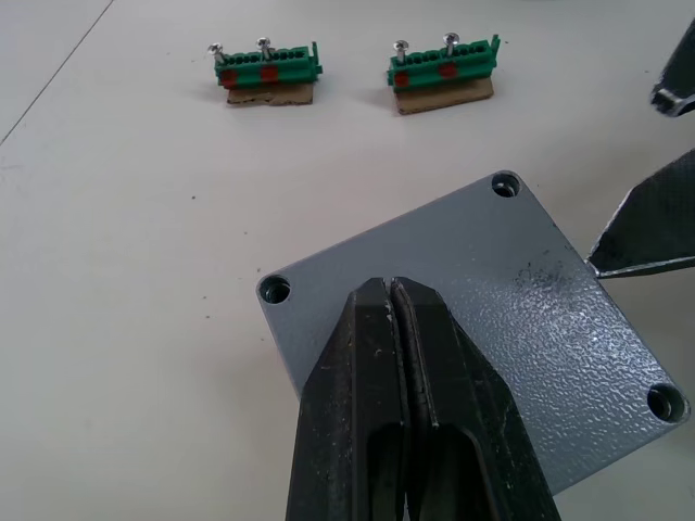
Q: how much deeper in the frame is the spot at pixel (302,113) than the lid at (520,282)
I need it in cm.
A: approx. 9.9 centimeters
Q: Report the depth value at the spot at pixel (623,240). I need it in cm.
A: approx. 11.5 centimeters
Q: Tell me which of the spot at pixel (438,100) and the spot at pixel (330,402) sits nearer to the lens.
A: the spot at pixel (330,402)
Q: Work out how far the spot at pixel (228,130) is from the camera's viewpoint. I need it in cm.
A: approx. 20.3 centimeters
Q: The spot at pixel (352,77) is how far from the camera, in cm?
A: approx. 20.8 centimeters
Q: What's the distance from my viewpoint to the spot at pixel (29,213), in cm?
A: approx. 19.6 centimeters
